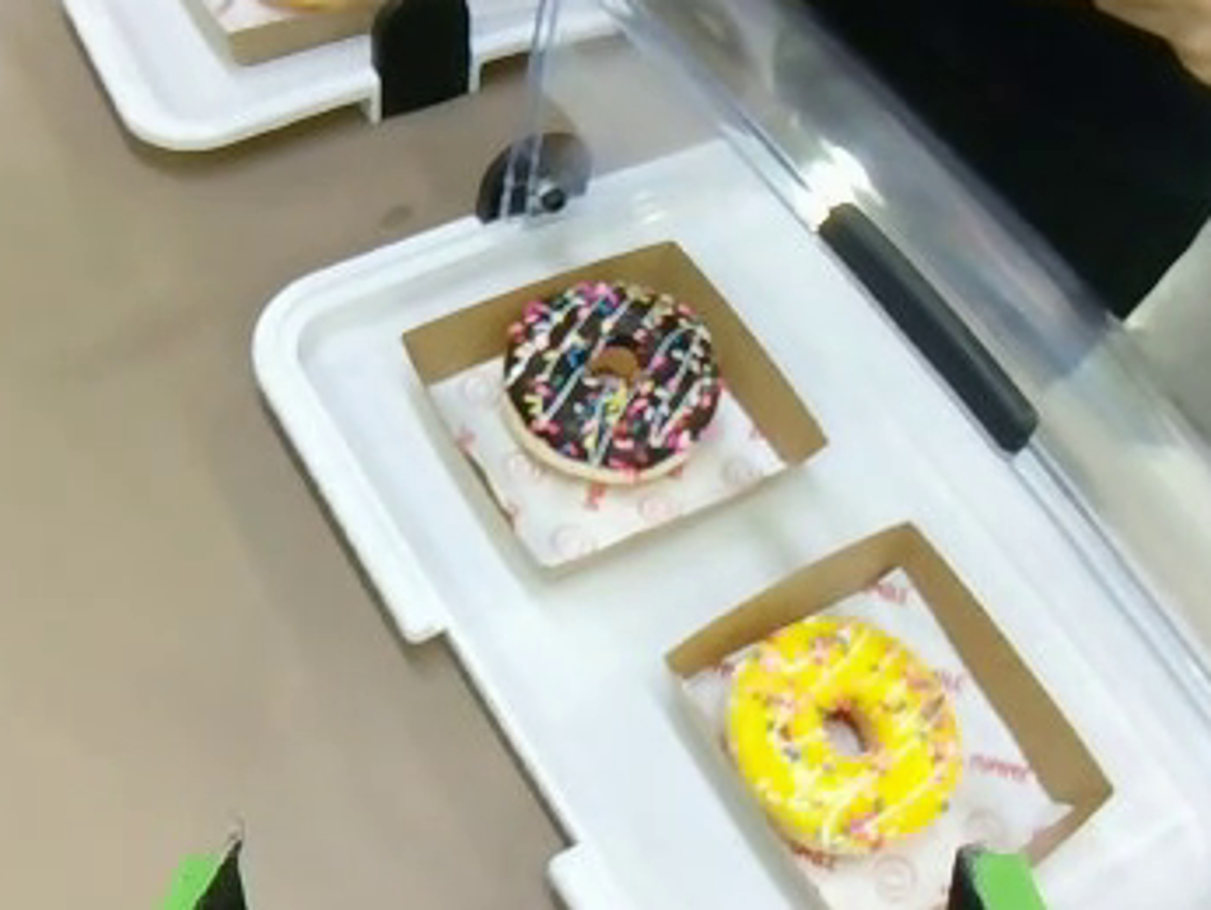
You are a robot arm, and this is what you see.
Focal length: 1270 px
Seen from the camera, the yellow donut at (x=845, y=792) lies at a depth of 44 centimeters.
A gripper closing on the chocolate donut at (x=614, y=365) needs an opening of about 9 centimeters.
The yellow donut at (x=845, y=792) and the chocolate donut at (x=614, y=365) sit about 20 centimeters from each other.
The camera is separated from the chocolate donut at (x=614, y=365) by 53 centimeters.
